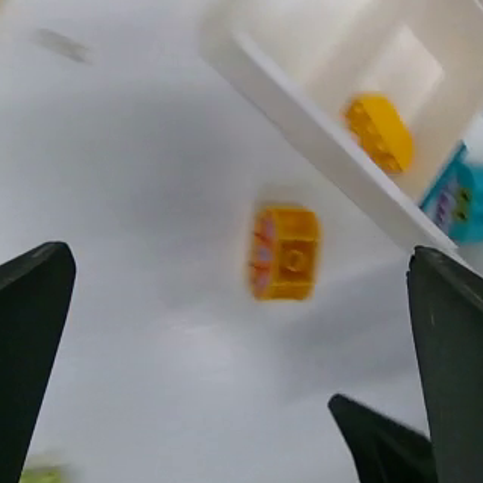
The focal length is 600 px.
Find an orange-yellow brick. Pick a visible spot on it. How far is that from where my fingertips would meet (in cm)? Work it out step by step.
Where the fingertips would meet: pixel (230, 259), depth ≈ 14.9 cm
Orange-yellow brick: pixel (286, 233), depth ≈ 38.7 cm
Forward = object depth − fingertip depth = 38.7 − 14.9 = 23.8 cm
Right of the fingertips ≈ 2.7 cm
Down from the fingertips ≈ 1.0 cm
Total distance = √(forward² + right² + down²) = √(23.8² + 2.7² + 1.0²) = 24.0 cm
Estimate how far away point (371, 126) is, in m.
0.407
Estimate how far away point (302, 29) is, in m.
0.410
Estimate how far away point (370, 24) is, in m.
0.432
